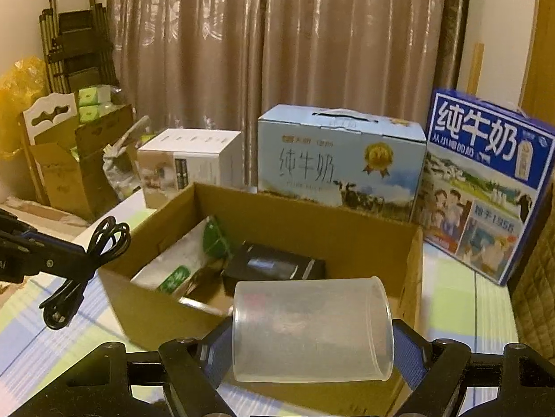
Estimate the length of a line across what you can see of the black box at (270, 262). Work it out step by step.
Actual size ≈ 12.1 cm
Edge pixels: (223, 271), (307, 256)
Apparent size = sqrt((307 - 223)^2 + (271 - 256)^2) = 85 px
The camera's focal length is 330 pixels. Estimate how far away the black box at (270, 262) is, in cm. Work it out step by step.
Depth = focal length * actual size / apparent size = 330 * 12.1 / 85 = 47.0 cm
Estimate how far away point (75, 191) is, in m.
1.039
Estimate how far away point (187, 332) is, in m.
0.310
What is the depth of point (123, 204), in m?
0.649
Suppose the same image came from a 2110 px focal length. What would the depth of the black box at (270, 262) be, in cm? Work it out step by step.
Depth = focal length * actual size / apparent size = 2110 * 12.1 / 85 = 300.4 cm
